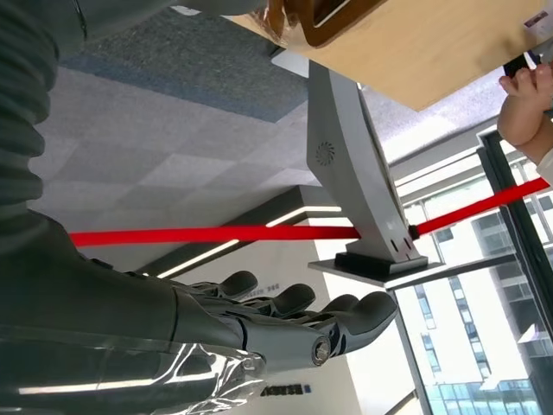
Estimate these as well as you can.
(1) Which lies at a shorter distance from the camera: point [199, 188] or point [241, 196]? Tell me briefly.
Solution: I'd say point [199, 188].
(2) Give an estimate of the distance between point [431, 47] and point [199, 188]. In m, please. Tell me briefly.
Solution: 2.57 meters
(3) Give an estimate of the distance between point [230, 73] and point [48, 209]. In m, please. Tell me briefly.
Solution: About 1.73 meters, straight-line.
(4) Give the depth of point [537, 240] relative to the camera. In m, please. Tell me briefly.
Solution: Looks like 3.24 meters.
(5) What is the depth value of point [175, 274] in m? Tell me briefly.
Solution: 4.49 meters.
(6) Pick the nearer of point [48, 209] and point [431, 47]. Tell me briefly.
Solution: Point [431, 47] is in front.
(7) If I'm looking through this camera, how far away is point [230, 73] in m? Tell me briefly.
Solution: I'd say 1.72 meters.
